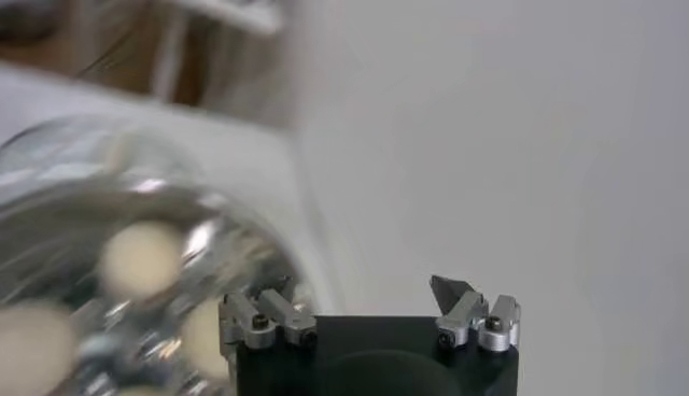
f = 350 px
[INFO] depth reading for the steamer seen at (129, 291) (m): 0.337
[INFO] deeper of point (586, 169) and point (494, 193): point (494, 193)
[INFO] camera-nearest of point (283, 51) and point (138, 230): point (138, 230)
